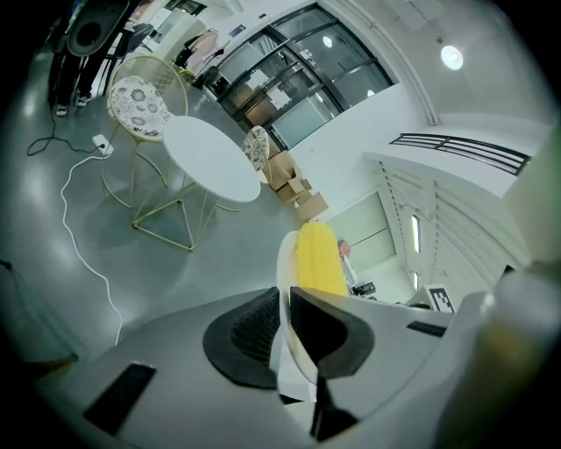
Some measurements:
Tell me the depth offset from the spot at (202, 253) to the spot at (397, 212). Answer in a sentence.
Compared with the spot at (202, 253), the spot at (397, 212) is farther from the lens by 9.0 ft.
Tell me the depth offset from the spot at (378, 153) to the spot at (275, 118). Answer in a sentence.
Compared with the spot at (378, 153), the spot at (275, 118) is farther from the lens by 1.9 ft.
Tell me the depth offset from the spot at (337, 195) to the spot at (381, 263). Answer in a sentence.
Compared with the spot at (337, 195), the spot at (381, 263) is farther from the lens by 3.6 ft.
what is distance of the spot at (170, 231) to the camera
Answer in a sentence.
Seen from the camera, the spot at (170, 231) lies at a depth of 2.5 ft.
